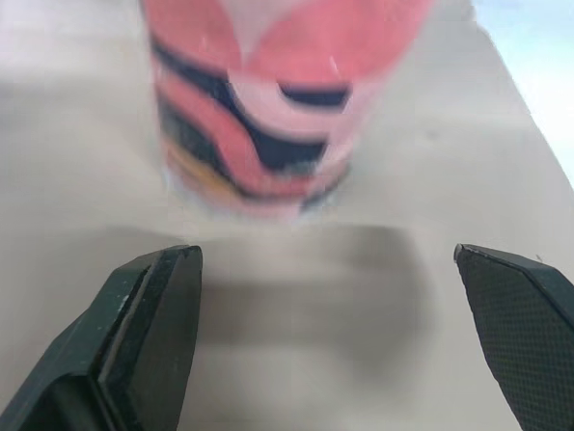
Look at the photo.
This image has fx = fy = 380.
Find the depth of the spot at [245, 406]. Roughly is fine. Answer: 8 cm
Find the depth of the spot at [567, 393]. Roughly is fine. Answer: 6 cm
Find the depth of the spot at [222, 202]. Roughly is fine. Answer: 10 cm
Find the depth of the spot at [543, 352]. Roughly is fine. Answer: 7 cm
Find the depth of the spot at [513, 74]. Roughly is fine. Answer: 17 cm
Find the depth of the spot at [389, 181]. Roughly is fine. Answer: 12 cm
